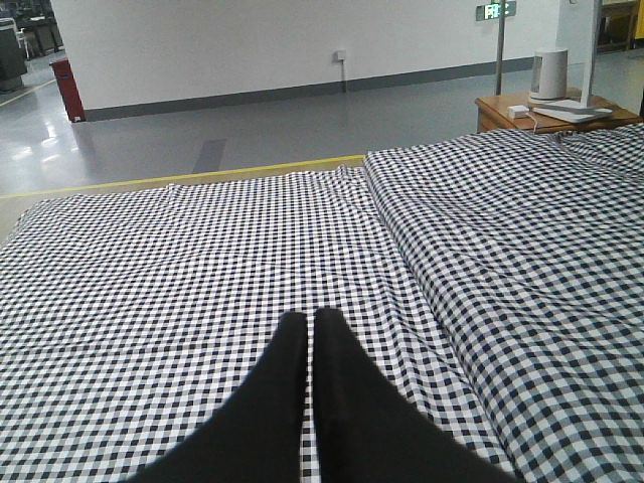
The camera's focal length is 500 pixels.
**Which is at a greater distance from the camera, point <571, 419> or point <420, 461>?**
Point <571, 419>.

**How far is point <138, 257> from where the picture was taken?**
The depth is 1.116 metres.

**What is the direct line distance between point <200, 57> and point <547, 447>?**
Around 4.237 metres, point to point.

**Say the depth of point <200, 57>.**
4.256 metres or so.

